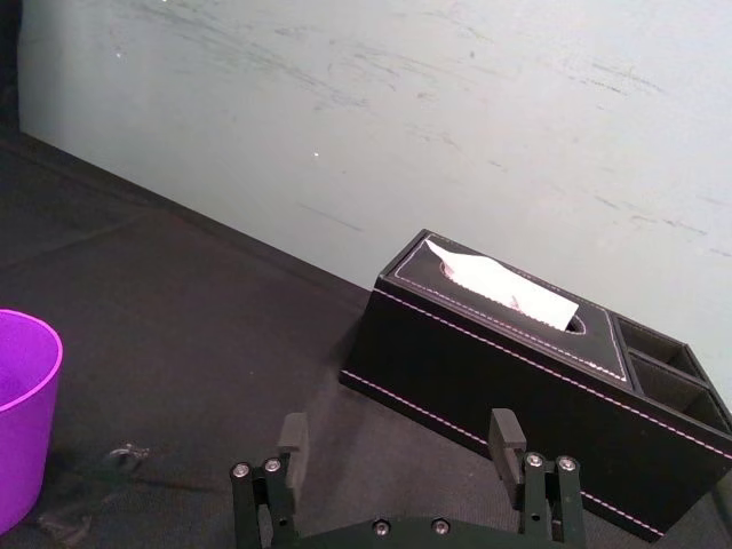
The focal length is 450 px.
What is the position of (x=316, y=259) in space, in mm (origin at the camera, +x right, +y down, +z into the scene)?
(-95, -40, 797)

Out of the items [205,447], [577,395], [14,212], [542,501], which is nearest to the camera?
[542,501]

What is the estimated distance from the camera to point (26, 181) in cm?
45.1

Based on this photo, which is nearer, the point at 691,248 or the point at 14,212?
the point at 14,212

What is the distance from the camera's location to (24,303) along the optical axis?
309 mm

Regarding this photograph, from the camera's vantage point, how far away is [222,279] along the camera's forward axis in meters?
0.409

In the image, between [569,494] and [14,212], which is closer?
[569,494]

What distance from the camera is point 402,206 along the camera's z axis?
717 millimetres

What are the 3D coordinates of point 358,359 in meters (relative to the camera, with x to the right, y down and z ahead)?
(-0.009, 0.057, 0.329)

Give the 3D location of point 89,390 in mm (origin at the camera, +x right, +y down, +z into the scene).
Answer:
(-167, 65, 266)

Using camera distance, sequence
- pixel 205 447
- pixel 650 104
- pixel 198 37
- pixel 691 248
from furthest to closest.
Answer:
pixel 198 37, pixel 691 248, pixel 650 104, pixel 205 447

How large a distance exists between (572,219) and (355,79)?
37.9cm

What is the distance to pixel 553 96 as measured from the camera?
1.970 feet

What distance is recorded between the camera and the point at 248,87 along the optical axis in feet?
2.380

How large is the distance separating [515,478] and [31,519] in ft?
0.683

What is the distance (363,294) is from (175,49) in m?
0.579

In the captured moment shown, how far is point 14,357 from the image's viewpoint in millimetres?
196

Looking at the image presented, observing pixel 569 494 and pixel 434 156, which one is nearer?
pixel 569 494

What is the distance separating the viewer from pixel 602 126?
59.4cm

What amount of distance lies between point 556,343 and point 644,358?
0.278ft

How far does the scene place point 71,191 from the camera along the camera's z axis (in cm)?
46.1

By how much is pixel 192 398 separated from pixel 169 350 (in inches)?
1.90

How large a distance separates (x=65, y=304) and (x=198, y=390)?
123 millimetres
